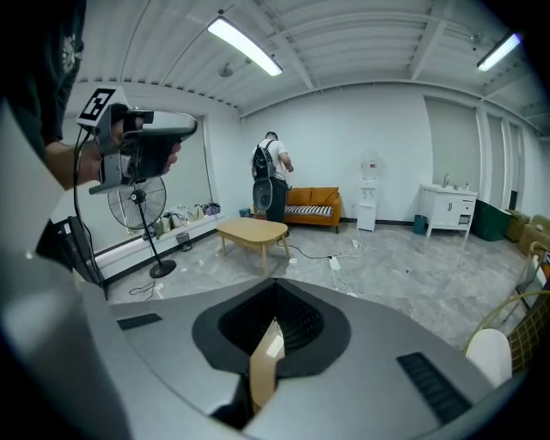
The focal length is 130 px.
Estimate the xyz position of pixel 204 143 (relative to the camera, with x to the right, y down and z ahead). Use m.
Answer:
(-1.591, -1.589, 2.457)

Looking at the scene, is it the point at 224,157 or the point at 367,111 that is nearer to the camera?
the point at 367,111

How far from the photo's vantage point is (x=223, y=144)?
8.621 ft

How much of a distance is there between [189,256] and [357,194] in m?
3.16

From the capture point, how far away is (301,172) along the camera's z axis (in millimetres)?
2692

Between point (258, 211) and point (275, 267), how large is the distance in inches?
59.30

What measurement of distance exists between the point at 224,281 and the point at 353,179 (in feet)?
8.68

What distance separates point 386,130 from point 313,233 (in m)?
2.31

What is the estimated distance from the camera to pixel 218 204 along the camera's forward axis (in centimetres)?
275.7

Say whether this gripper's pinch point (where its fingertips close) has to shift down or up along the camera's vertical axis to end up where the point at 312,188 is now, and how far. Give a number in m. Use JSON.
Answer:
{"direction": "up", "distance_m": 0.609}

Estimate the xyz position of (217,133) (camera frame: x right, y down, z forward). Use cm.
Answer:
(-128.6, -181.6, 246.3)

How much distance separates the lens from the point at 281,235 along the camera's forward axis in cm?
126.5

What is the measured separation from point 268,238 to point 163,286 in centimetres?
140.4

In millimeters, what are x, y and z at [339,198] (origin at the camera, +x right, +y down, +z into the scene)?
(1202, -333, 2301)

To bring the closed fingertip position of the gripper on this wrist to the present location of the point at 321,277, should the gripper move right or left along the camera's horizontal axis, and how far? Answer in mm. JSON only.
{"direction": "right", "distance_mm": 469}

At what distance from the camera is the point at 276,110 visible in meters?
2.52

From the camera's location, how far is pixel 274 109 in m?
2.53

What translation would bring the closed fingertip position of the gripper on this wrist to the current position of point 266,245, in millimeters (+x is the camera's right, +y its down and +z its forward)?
(-83, 237, 1145)

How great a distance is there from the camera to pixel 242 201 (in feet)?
11.01

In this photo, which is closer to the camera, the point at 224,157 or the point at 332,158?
the point at 332,158

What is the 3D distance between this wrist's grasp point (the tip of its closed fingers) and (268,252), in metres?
1.75

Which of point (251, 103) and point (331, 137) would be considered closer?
point (331, 137)

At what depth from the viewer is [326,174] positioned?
2450 mm

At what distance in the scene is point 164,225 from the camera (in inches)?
70.29

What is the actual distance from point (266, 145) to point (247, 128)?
74.31 inches

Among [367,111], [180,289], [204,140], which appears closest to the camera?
[180,289]

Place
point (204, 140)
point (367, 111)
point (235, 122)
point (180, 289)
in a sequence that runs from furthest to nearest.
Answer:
point (235, 122) > point (204, 140) > point (367, 111) > point (180, 289)
